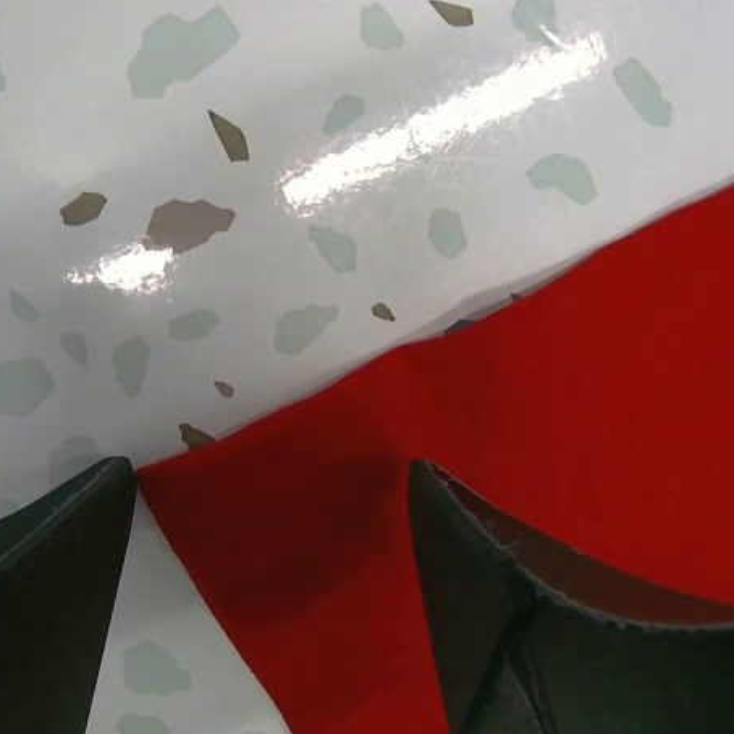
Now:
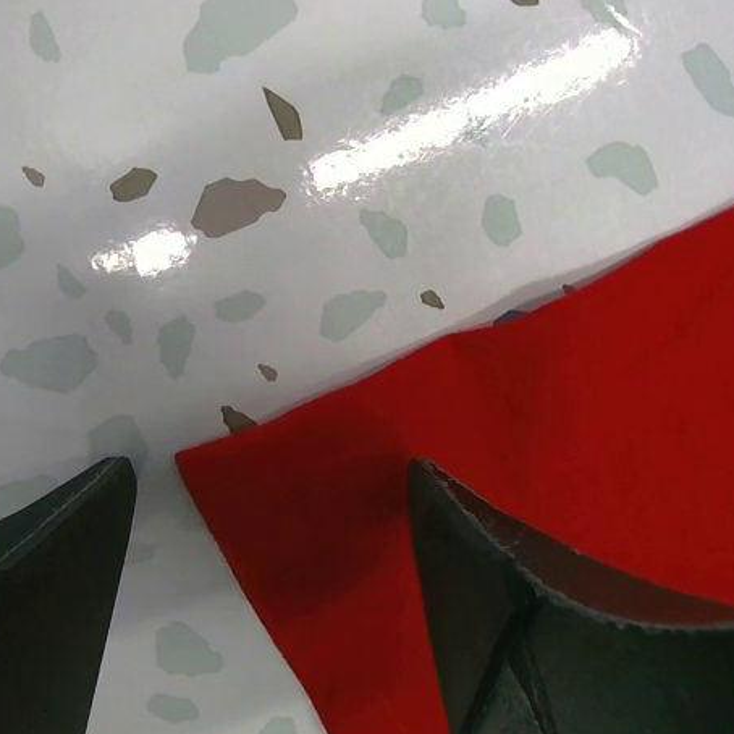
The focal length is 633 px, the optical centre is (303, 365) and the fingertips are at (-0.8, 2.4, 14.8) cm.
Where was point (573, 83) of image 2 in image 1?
[510, 99]
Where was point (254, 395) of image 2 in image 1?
[211, 412]
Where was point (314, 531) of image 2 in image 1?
[278, 543]
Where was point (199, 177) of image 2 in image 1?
[149, 199]
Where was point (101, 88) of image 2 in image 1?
[48, 115]
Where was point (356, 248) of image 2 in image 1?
[306, 264]
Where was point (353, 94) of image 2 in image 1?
[297, 115]
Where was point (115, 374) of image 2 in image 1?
[72, 395]
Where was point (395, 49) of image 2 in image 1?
[336, 70]
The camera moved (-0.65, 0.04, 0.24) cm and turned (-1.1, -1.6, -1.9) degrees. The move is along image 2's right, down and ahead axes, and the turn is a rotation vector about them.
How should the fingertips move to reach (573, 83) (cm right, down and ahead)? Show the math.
Same point in image 1: (510, 99)
Lens distortion: small
Corrected for the turn = (510, 99) rotated by (1.1, 1.6, 1.9) degrees = (541, 89)
Disparity in x = 541 - 573 = -32 px
Pixels from centre = 541 - 303 = 238 px
Depth = (focal length · move right - pixels from centre · move ahead) / disparity = (633 · (-0.65) - 238 · 0.24) / (-32) = (-411.45 - 57.12) / (-32) = -468.57 / (-32) = 14.6 cm
Right of the camera = (x - centre x) · depth / focal length = (573 - 303) · 14.6 / 633 = 6.2 cm
Down from the camera = (y - centre y) · depth / focal length = (83 - 365) · 14.6 / 633 = -6.5 cm
From the fingertips = (right, down, depth) - fingertips = (6.2, -6.5, 14.6) - (-0.8, 2.4, 14.8) = (7.0, -8.9, -0.2) cm
Between the fingers? no
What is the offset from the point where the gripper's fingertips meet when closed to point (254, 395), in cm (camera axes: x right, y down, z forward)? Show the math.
Same point in image 1: (211, 412)
Lens distortion: small
Corrected for the turn = (211, 412) rotated by (1.1, 1.6, 1.9) degrees = (228, 397)
Disparity in x = 228 - 254 = -26 px
Pixels from centre = 228 - 303 = -75 px
Depth = (focal length · move right - pixels from centre · move ahead) / disparity = (633 · (-0.65) - (-75) · 0.24) / (-26) = (-411.45 - (-18)) / (-26) = -393.45 / (-26) = 15.1 cm
Right of the camera = (x - centre x) · depth / focal length = (254 - 303) · 15.1 / 633 = -1.2 cm
Down from the camera = (y - centre y) · depth / focal length = (395 - 365) · 15.1 / 633 = 0.7 cm
From the fingertips = (right, down, depth) - fingertips = (-1.2, 0.7, 15.1) - (-0.8, 2.4, 14.8) = (-0.4, -1.7, 0.3) cm
Between the fingers? maybe
